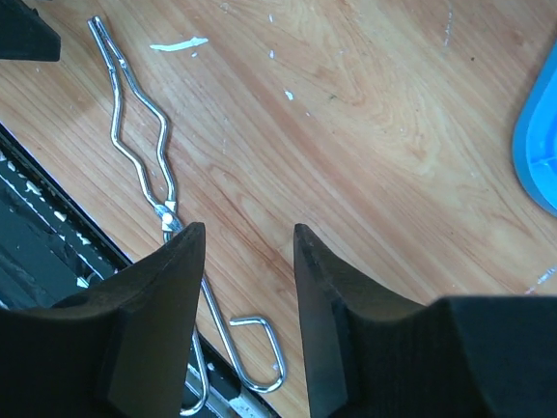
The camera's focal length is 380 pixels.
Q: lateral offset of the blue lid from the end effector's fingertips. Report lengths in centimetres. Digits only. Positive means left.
-17.1
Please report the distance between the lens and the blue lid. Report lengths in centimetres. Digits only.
21.8
